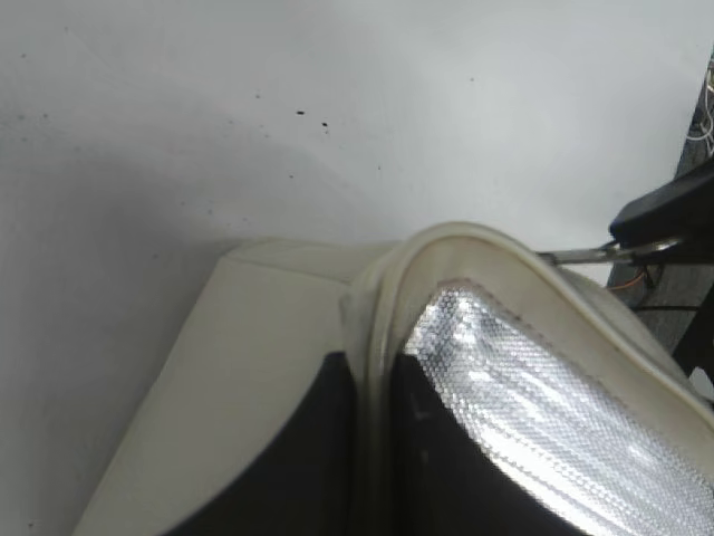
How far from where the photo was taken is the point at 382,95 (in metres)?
0.254

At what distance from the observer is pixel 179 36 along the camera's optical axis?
0.220 metres

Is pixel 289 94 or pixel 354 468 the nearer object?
pixel 354 468

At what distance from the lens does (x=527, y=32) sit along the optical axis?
287 mm

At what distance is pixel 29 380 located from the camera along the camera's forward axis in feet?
0.655

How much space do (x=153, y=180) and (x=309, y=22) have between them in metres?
0.096

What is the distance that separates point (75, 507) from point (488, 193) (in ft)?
0.730

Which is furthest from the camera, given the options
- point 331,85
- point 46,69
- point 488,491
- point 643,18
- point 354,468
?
point 643,18

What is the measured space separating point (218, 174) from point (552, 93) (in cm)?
18.3

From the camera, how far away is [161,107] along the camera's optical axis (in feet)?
0.711

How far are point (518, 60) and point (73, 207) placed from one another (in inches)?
8.66

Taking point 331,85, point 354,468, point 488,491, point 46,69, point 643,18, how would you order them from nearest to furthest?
point 488,491
point 354,468
point 46,69
point 331,85
point 643,18

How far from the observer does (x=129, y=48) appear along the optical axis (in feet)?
0.699

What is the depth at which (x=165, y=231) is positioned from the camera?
0.217 meters

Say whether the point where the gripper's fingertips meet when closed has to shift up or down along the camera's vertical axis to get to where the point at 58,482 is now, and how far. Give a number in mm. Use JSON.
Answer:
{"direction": "down", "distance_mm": 50}

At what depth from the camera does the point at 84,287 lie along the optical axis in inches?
8.13

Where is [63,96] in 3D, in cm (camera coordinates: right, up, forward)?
(-10.8, 5.6, 20.4)

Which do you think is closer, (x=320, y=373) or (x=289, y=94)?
(x=320, y=373)

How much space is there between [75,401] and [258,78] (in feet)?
0.476

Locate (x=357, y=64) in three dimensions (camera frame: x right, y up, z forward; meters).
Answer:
(0.000, 0.084, 0.249)

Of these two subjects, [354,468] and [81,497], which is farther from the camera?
[81,497]

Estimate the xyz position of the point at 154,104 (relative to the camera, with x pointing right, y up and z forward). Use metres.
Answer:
(-0.079, 0.057, 0.216)

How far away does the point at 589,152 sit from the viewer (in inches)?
11.98

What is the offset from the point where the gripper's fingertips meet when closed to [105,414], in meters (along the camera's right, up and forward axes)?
(-0.097, -0.027, 0.088)

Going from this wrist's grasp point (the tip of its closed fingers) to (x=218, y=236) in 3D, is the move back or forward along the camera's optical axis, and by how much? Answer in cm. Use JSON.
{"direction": "forward", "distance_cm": 10.5}

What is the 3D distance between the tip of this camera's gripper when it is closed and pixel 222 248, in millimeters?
126

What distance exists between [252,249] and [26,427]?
103mm
